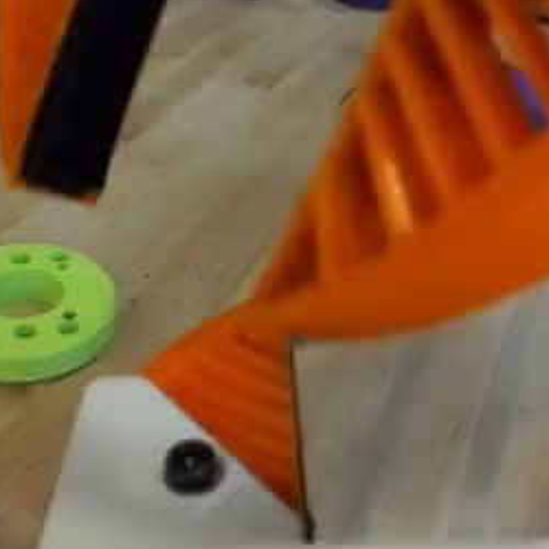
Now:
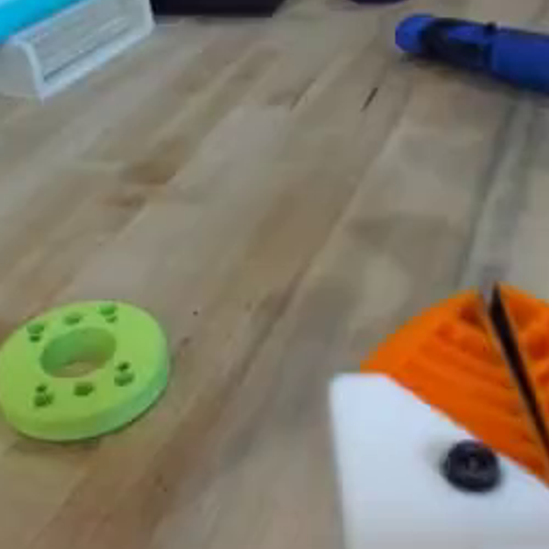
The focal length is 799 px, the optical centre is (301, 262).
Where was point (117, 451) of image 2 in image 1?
[50, 400]
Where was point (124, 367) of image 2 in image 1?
[69, 316]
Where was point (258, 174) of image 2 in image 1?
[225, 150]
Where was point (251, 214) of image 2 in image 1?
[214, 187]
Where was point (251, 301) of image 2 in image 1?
[205, 273]
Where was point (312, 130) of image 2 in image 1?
[285, 118]
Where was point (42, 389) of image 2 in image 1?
out of view
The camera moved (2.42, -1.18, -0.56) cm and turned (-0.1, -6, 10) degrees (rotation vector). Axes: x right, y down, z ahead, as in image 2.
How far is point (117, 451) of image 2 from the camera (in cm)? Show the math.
In image 1: (50, 400)
Lens distortion: small
Without the rotation = (50, 400) rotated by (0.1, 6, -10) degrees = (166, 428)
Shift in x = 166 − 117 = 49 px
Pixels from centre = 166 − 301 = -135 px
Depth = (focal length × move right − pixels from centre × move ahead) ÷ shift = (799 × 2.42 − (-135) × (-0.56)) ÷ 49 = (1933.58 − 75.6) ÷ 49 = 1857.98 ÷ 49 = 37.9 cm
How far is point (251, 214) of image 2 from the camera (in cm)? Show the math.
In image 1: (214, 187)
Lens distortion: small
Without the rotation = (214, 187) rotated by (0.1, 6, -10) degrees = (286, 195)
Shift in x = 286 − 251 = 35 px
Pixels from centre = 286 − 301 = -15 px
Depth = (focal length × move right − pixels from centre × move ahead) ÷ shift = (799 × 2.42 − (-15) × (-0.56)) ÷ 35 = (1933.58 − 8.4) ÷ 35 = 1925.18 ÷ 35 = 55.0 cm
